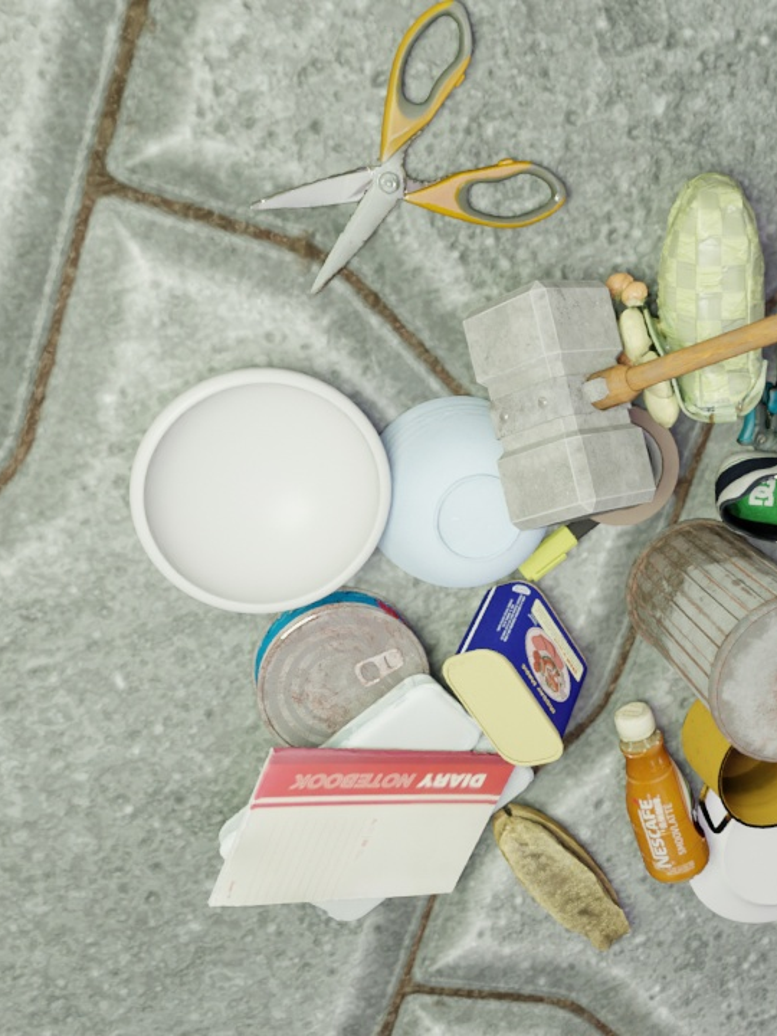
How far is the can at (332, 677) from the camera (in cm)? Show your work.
Edges: (261, 714), (401, 616)
Actual span ≈ 13.1 cm
Span in the image = sqrt((401 - 261)^2 + (714 - 616)^2) = 171 px
Focal length ≈ 1320 px
Depth = focal length * actual span / span in the image = 1320 * 13.1 / 171 = 101.1 cm
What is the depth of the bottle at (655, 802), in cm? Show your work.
Edges: (628, 702), (685, 880)
Actual span ≈ 16.1 cm
Span in the image = sqrt((685 - 628)^2 + (880 - 702)^2) = 187 px
Depth = focal length * actual span / span in the image = 1320 * 16.1 / 187 = 113.6 cm
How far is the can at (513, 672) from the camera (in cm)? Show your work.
Edges: (468, 626), (561, 754)
Actual span ≈ 12.4 cm
Span in the image = sqrt((561 - 468)^2 + (754 - 626)^2) = 158 px
Depth = focal length * actual span / span in the image = 1320 * 12.4 / 158 = 103.6 cm
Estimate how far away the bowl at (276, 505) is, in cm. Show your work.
Edges: (129, 491), (391, 491)
Actual span ≈ 18.6 cm
Span in the image = 391 - 129 = 262 px
Depth = focal length * actual span / span in the image = 1320 * 18.6 / 262 = 93.7 cm
